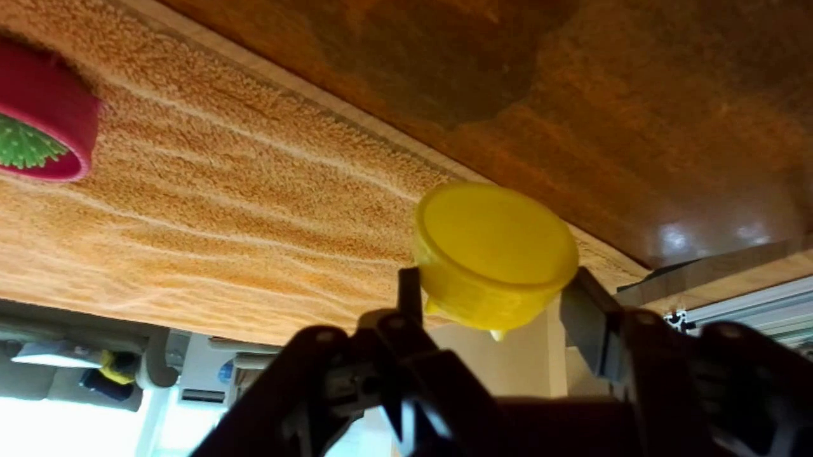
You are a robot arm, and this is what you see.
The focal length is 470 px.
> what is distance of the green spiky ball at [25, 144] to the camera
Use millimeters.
Approx. 187 millimeters.
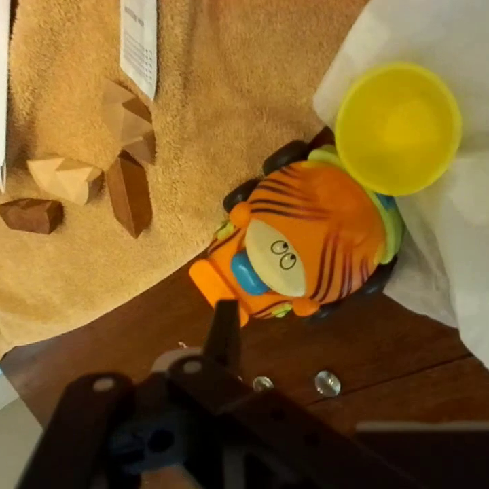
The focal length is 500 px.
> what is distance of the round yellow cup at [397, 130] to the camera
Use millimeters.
Approx. 236 millimeters.
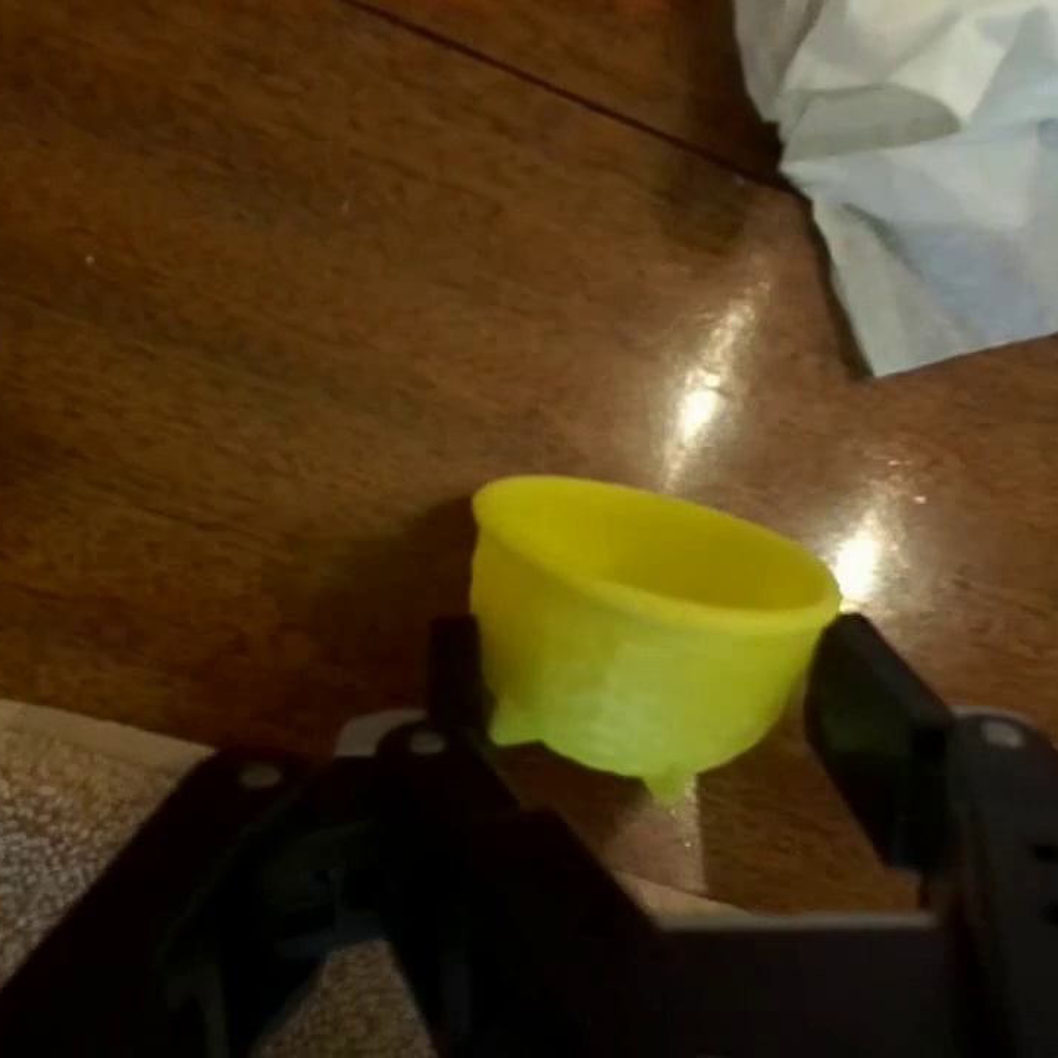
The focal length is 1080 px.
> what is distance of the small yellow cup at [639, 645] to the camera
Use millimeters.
Approx. 141 millimeters.
